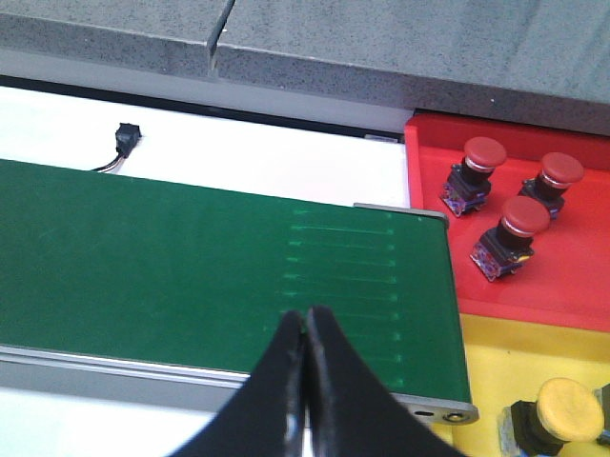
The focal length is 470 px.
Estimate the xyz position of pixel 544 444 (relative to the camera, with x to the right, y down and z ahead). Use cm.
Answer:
(15.2, 14.2, 29.6)

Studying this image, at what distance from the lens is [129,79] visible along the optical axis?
0.523 m

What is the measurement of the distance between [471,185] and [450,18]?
23.1 cm

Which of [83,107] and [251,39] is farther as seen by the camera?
[83,107]

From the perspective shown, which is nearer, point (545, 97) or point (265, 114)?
point (545, 97)

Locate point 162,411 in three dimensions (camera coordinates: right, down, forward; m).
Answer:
(-0.097, 0.136, 0.330)

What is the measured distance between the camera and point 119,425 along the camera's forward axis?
321 mm

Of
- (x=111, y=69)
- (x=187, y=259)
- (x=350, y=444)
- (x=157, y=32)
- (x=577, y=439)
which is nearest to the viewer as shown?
(x=350, y=444)

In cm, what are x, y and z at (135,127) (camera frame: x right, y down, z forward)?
(-17.7, -9.6, 50.1)

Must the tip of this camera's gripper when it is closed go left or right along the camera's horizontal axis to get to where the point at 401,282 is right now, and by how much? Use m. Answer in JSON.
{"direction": "right", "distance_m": 0.068}

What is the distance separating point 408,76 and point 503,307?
0.239 m

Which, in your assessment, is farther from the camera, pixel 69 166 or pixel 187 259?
pixel 69 166

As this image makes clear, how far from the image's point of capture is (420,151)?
0.535 meters

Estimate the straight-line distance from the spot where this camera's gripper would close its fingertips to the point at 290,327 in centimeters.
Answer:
1.9

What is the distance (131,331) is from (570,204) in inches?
17.78

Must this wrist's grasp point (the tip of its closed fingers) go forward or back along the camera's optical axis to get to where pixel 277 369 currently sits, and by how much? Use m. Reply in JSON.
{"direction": "back", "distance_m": 0.033}

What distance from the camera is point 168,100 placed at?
54.4 centimetres

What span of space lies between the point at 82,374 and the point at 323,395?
10.53 inches

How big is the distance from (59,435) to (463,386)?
26.4cm

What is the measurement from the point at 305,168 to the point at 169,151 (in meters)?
0.146

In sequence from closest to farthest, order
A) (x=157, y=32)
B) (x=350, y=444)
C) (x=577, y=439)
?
(x=350, y=444), (x=577, y=439), (x=157, y=32)

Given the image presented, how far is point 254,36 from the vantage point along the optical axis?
0.484 metres

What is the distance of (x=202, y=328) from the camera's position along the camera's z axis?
0.977ft

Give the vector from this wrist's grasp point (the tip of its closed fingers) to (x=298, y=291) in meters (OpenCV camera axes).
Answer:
(-0.005, 0.019, 0.207)

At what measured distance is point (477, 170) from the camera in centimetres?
43.4

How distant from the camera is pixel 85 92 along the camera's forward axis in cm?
54.3

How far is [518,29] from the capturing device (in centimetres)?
55.6
